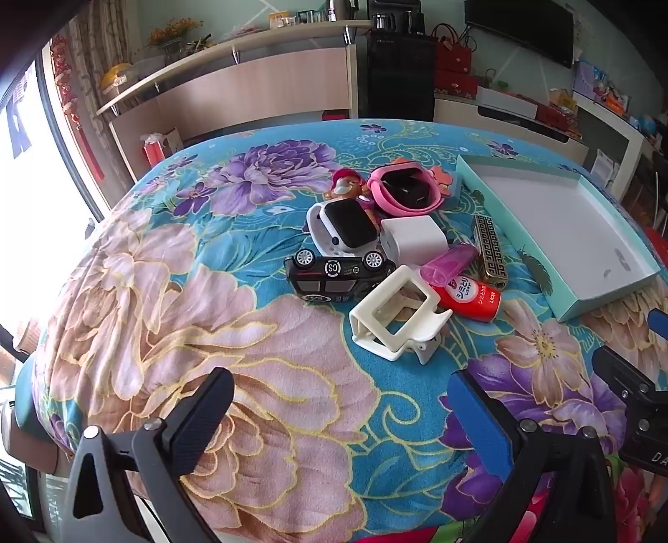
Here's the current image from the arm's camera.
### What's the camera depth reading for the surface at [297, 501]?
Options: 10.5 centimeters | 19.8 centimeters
10.5 centimeters

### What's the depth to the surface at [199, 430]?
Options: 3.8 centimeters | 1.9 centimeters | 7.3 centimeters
7.3 centimeters

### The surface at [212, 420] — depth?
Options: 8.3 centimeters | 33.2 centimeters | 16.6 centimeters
8.3 centimeters

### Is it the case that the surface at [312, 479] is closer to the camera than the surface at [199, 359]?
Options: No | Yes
Yes

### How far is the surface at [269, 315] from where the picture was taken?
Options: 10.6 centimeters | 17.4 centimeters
17.4 centimeters

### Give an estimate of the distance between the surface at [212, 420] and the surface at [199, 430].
1.0 centimeters

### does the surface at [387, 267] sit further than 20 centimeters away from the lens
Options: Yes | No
No

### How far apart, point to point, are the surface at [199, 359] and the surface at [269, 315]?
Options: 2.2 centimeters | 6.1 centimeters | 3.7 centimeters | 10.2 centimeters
6.1 centimeters

